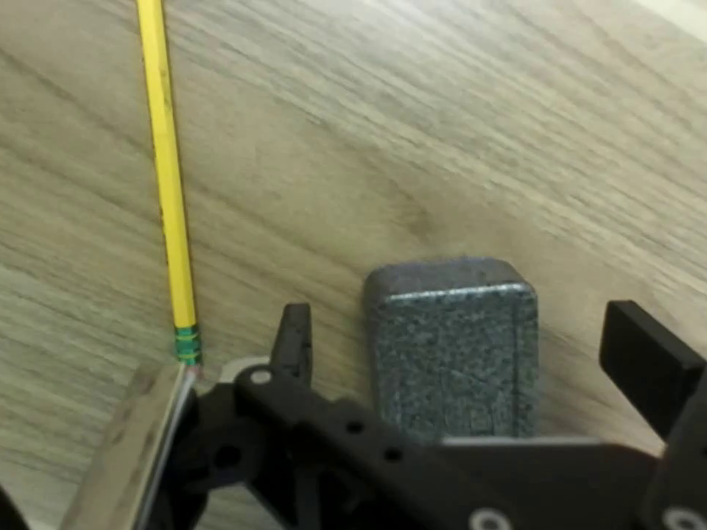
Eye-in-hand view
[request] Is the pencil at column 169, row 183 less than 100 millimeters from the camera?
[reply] no
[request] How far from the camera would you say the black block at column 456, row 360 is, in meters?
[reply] 0.172 meters
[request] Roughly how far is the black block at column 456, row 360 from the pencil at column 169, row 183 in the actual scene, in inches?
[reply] 4.4 inches
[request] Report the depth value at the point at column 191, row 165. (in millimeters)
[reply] 183 millimeters
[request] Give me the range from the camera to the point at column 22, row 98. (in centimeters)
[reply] 17.8 centimeters
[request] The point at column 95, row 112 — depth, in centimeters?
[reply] 17.9 centimeters
